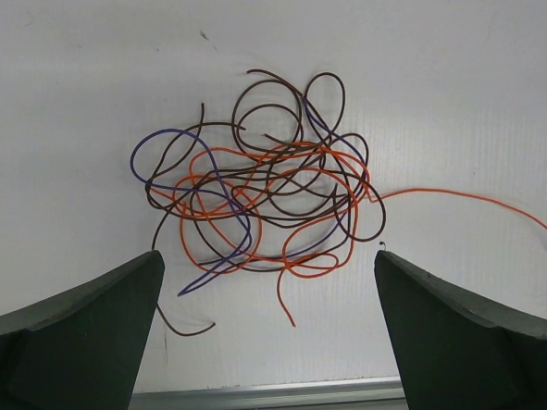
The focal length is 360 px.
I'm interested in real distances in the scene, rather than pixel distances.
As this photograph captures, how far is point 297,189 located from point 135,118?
0.414 ft

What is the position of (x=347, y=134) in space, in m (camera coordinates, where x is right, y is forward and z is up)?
(0.052, 0.268, 0.051)

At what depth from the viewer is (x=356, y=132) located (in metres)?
0.269

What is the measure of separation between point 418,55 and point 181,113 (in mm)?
175

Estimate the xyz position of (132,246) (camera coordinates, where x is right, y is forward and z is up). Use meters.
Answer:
(-0.108, 0.269, -0.032)

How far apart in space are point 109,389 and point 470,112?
0.286 meters

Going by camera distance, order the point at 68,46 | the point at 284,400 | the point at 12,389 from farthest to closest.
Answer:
the point at 284,400
the point at 68,46
the point at 12,389

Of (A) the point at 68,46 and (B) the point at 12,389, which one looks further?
(A) the point at 68,46

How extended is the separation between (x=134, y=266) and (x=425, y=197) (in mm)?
229

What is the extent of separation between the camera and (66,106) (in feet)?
0.824

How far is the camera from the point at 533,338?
6.1 cm

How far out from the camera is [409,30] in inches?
10.27

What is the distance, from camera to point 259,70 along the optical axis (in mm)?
255

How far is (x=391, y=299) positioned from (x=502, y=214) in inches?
8.36

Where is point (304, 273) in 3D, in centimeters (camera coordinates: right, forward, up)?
(2.3, 28.3, -5.4)

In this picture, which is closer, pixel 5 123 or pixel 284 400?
pixel 5 123

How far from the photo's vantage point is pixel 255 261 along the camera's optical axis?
27.9 centimetres

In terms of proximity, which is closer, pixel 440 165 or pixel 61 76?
pixel 61 76

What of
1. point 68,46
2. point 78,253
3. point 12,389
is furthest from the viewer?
point 78,253

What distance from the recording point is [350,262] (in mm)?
284

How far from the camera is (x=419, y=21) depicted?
10.26 inches

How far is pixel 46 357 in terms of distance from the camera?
72 mm

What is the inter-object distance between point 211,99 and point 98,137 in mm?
85
